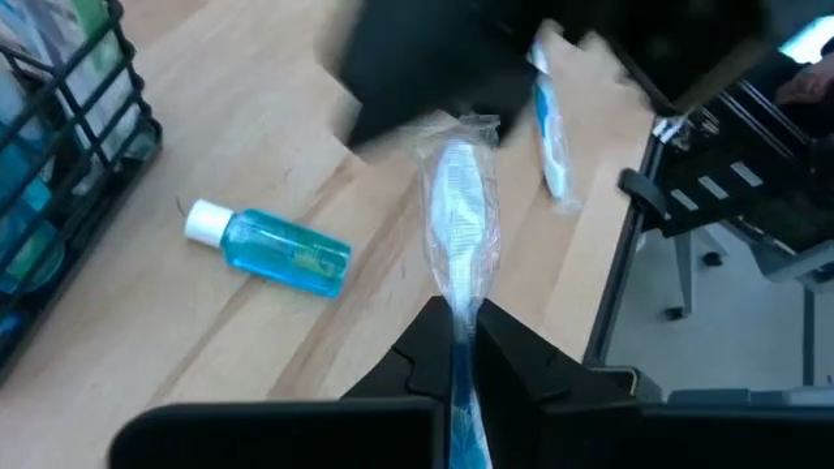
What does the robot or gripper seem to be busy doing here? Picking up or moving a wrapped toothbrush
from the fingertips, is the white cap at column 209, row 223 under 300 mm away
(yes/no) Yes
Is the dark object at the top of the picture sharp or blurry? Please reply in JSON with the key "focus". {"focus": "blurry"}
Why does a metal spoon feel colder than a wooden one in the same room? Metal conducts heat away from your hand faster than wood does.
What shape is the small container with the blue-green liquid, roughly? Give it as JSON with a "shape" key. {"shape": "cylindrical"}
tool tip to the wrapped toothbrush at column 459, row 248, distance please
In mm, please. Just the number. 17
